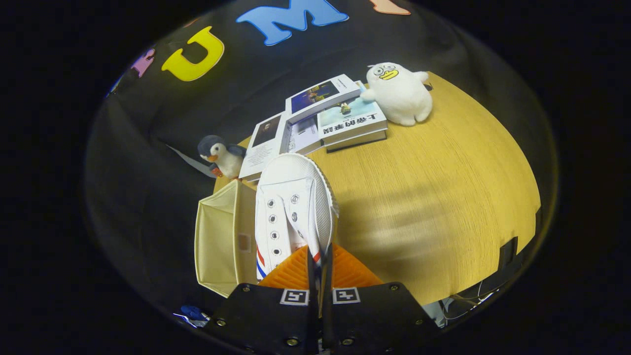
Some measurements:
### How far from the camera would you say the small plush penguin seen at <221, 155> is? Measure in inches.
Close to 18.7 inches.

### Give the depth of the cream fabric storage box seen at <220, 242> relative to the camera. Measure in inches.
The camera is 14.1 inches from the cream fabric storage box seen at <220, 242>.

### Find which of the white canvas shoe seen at <291, 207> and the white plush duck seen at <400, 92> lies farther from the camera.
The white plush duck lies farther out.

### Measure the straight-line distance from the small plush penguin seen at <221, 155> to point <266, 237>. Measure in inches.
Just about 18.7 inches.

### How much distance separates the camera from point <266, 237>? Measure in inches.
5.5 inches.

### Seen from the camera, which is farther off, point <340, 136> or point <333, 80>?
I think point <333, 80>.

### What distance separates the white canvas shoe seen at <291, 207> from the white plush duck seen at <400, 92>? Measure in inches.
Roughly 13.9 inches.

### is point <373, 206> further away than 9 inches from cam
True or false?
True

